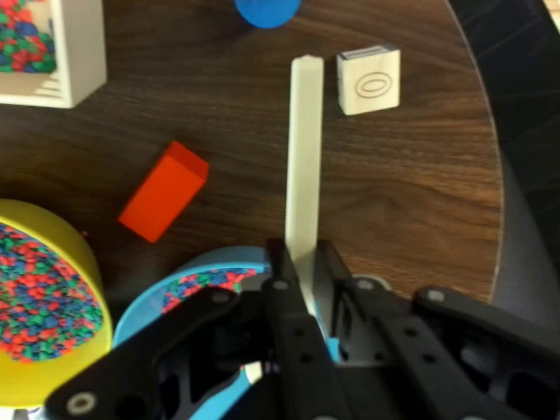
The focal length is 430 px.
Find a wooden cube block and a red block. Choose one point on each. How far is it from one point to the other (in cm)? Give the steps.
Wooden cube block: at (367, 65), depth ≈ 23.0 cm
Red block: at (175, 179), depth ≈ 26.7 cm
Difference across the image ≈ 12.2 cm
Depth difference = 26.7 − 23.0 = 3.7 cm
Straight-line distance = √(difference across the image² + depth difference²) = √(12.2² + 3.7²) = 12.7 cm
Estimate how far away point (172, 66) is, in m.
0.264
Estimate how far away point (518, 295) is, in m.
1.127
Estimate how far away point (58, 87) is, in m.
0.212
